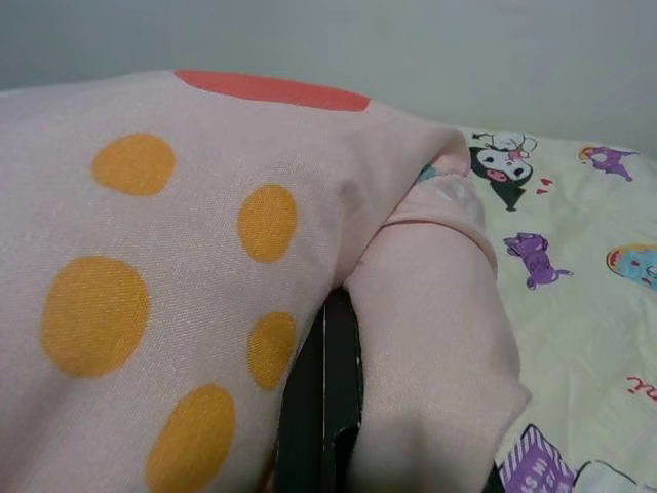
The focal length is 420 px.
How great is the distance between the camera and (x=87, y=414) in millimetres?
57

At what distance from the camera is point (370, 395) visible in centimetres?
6.7

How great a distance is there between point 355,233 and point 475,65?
89.7 centimetres

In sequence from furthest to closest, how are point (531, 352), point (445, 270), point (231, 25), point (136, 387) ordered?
point (231, 25) > point (531, 352) > point (445, 270) > point (136, 387)

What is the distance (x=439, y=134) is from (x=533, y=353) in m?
0.436

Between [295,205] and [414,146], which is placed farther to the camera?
[414,146]

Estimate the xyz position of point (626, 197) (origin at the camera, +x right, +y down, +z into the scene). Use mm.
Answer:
(535, -82, 740)

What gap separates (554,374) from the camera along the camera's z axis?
45.9cm

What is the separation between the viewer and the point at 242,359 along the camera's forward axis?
65mm

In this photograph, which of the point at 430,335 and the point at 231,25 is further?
the point at 231,25

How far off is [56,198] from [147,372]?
30 mm

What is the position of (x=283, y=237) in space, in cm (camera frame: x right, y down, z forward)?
(-0.8, -0.1, 7.4)

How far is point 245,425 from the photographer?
64 mm

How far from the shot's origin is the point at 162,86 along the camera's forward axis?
87 mm

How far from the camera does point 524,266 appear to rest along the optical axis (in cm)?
59.6

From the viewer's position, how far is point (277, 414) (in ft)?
0.224

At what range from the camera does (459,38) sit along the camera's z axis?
2.740 feet

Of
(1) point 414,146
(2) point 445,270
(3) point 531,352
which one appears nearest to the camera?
(2) point 445,270

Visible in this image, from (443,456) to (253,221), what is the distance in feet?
0.155

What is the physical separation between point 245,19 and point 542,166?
67.2 cm

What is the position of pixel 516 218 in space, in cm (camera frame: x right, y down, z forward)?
(31.4, -4.1, 69.3)
